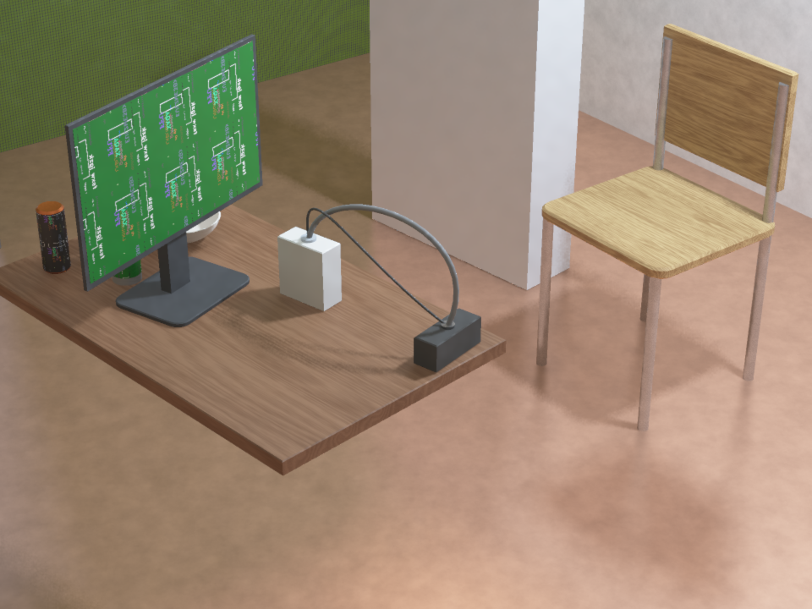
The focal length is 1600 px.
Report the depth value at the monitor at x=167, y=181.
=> 2.87 meters
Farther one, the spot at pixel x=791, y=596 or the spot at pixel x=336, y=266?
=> The spot at pixel x=791, y=596
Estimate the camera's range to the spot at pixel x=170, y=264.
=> 2.96 meters
